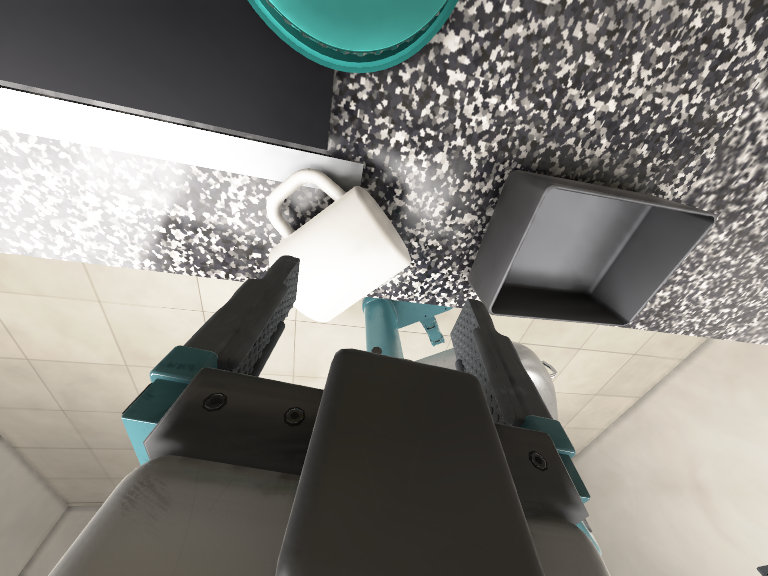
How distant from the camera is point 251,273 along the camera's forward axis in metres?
0.278

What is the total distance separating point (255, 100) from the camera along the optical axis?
0.196 meters

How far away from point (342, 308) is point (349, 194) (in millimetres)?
90

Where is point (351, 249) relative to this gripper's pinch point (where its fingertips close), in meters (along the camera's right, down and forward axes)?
(-0.021, -0.033, 0.034)

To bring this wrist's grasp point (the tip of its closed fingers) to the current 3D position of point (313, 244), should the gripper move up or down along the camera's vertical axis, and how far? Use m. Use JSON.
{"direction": "up", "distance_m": 0.038}

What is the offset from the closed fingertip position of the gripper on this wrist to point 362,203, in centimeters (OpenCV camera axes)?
(-1.3, -6.5, 3.2)

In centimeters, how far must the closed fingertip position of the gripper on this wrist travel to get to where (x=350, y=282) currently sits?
5.2

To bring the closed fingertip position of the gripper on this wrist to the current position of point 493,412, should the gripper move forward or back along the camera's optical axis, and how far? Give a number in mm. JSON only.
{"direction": "back", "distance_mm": 52}

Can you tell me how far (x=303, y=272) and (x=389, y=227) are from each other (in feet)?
0.247

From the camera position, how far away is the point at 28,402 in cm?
161.7

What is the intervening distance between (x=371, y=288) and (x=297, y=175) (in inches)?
4.15

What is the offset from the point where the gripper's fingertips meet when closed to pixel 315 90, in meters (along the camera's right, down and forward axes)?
(-0.047, -0.148, 0.038)

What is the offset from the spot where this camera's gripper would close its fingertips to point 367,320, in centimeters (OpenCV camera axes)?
(-5.7, 11.1, 82.6)

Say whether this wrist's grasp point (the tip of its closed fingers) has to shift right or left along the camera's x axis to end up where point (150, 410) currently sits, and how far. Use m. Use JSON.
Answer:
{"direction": "left", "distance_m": 0.054}

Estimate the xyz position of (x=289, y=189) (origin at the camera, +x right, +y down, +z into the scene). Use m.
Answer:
(-0.075, -0.078, 0.218)

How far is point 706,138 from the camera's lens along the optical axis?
245 mm

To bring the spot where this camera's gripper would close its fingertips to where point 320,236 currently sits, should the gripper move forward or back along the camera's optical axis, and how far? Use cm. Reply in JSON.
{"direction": "forward", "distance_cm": 3.9}

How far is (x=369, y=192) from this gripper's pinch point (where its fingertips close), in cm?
12.6

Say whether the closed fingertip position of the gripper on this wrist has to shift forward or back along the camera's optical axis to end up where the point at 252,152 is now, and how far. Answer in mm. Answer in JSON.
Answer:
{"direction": "forward", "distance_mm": 52}

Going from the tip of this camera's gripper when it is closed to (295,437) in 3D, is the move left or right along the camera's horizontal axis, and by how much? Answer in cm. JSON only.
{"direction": "left", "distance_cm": 1.7}
